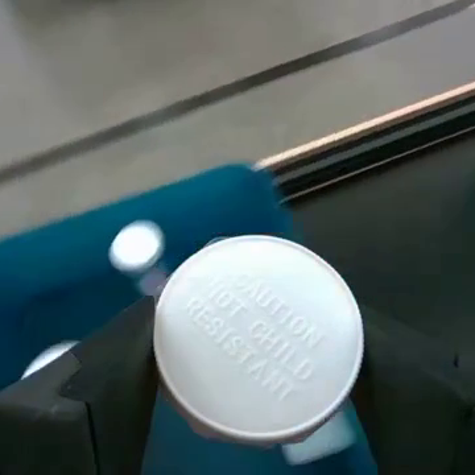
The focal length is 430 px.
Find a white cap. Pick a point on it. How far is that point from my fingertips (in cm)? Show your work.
Where the fingertips would meet: pixel (251, 316), depth ≈ 11.0 cm
White cap: pixel (259, 335), depth ≈ 8.9 cm
Ahead = object depth - fingertip depth = 8.9 - 11.0 = -2.1 cm
Right of the fingertips ≈ 0.0 cm
Down from the fingertips ≈ 0.1 cm
Total distance = √(ahead² + right² + down²) = √((-2.1)² + 0.0² + 0.1²) = 2.1 cm
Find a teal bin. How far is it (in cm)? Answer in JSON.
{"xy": [37, 288], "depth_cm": 28.7}
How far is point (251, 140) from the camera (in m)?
1.463
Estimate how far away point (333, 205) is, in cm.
31.3
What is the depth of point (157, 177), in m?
1.454
